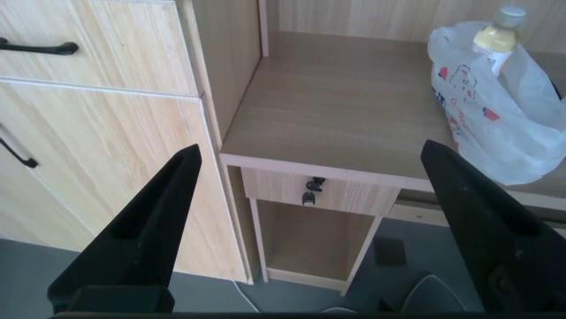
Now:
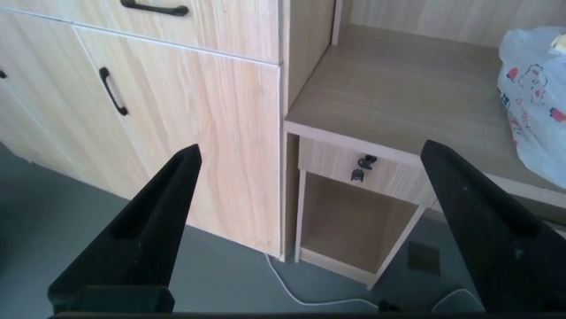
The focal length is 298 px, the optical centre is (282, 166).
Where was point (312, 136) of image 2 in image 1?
[253, 165]
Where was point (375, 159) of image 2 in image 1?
[323, 181]
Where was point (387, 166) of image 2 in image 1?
[337, 185]
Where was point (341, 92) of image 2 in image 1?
[279, 110]
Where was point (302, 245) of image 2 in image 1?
[268, 266]
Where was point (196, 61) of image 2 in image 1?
[104, 102]
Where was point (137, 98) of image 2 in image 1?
[45, 148]
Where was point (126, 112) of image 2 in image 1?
[35, 164]
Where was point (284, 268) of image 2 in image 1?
[254, 290]
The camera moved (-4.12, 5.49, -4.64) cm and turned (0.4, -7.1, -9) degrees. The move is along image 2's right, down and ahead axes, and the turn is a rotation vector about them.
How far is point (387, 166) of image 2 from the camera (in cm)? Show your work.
Match in image 1: (337, 185)
Lens distortion: small
Without the rotation = (337, 185) rotated by (-0.4, 7.1, 9) degrees = (372, 199)
Shift in y = 199 - 166 = 33 px
Pixels from centre = 199 - 166 = 33 px
Depth = (focal length × move down - pixels from centre × move ahead) / shift = (298 × 5.49 - 33 × (-4.64)) / 33 = (1636.02 - (-153.12)) / 33 = 1789.14 / 33 = 54.2 cm
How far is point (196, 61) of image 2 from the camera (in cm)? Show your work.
Match in image 1: (104, 102)
Lens distortion: small
Without the rotation = (104, 102) rotated by (-0.4, 7.1, 9) degrees = (162, 85)
Shift in x = 162 - 196 = -34 px
Pixels from centre = 162 - 282 = -120 px
Depth = (focal length × move right - pixels from centre × move ahead) / shift = (298 × (-4.12) - (-120) × (-4.64)) / (-34) = (-1227.76 - 556.8) / (-34) = -1784.56 / (-34) = 52.5 cm
